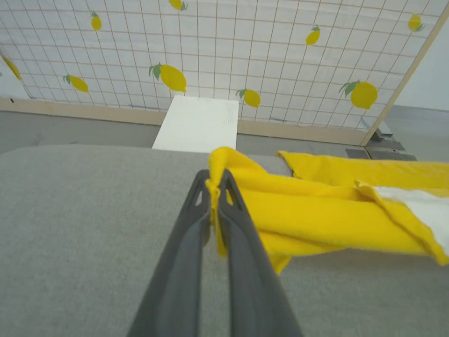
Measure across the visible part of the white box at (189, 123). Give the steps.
Real size: about 21.8 cm
Edge pixels: (163, 121), (237, 128)
Size in the image = sqrt((237 - 163)^2 + (128 - 121)^2) = 74 px
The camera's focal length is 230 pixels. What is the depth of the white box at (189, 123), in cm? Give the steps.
Depth = focal length * real size / size in the image = 230 * 21.8 / 74 = 67.8 cm
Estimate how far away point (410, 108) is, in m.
0.891
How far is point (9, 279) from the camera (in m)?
0.181
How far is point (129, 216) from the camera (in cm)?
22.1
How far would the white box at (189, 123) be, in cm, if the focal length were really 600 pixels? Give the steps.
Depth = focal length * real size / size in the image = 600 * 21.8 / 74 = 176.8 cm
